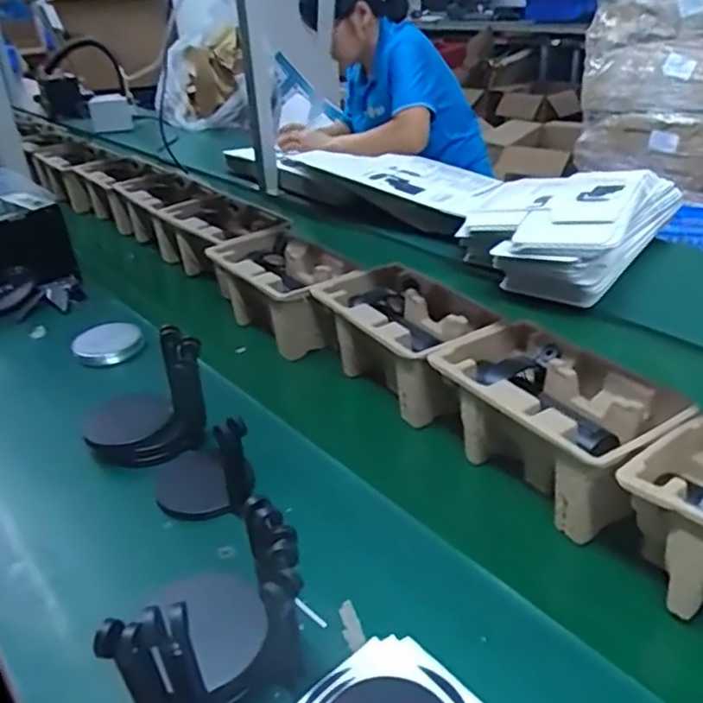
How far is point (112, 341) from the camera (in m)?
0.92
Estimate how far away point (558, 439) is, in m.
0.62
